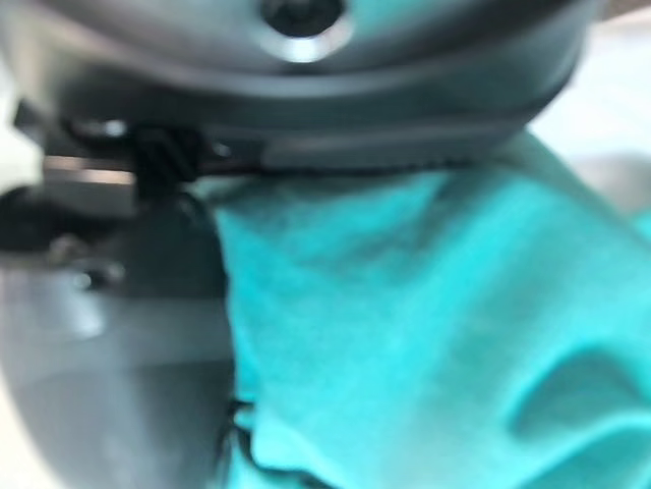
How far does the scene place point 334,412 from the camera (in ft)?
0.260

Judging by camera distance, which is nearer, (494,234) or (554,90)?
(554,90)

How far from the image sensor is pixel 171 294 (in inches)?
2.50

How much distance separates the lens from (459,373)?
0.086m

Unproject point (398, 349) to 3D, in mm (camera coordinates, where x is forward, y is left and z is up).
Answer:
(79, -19, -24)

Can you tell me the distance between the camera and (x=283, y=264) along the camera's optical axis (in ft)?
0.269

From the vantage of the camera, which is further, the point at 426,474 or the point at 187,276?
the point at 426,474

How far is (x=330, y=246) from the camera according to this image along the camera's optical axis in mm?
81

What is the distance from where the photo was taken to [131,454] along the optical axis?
0.067m

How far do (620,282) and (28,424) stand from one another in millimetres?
126

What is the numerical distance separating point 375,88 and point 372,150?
0.052ft

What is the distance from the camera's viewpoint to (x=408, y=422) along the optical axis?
82mm

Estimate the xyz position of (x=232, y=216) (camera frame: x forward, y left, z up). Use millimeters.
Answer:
(87, 26, 11)

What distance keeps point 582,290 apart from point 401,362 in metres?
0.044

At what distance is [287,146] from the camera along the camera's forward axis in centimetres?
6.4

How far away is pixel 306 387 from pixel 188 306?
3.6 cm

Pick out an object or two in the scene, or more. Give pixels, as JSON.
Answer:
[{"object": "crumpled teal cloth", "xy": [428, 336]}]
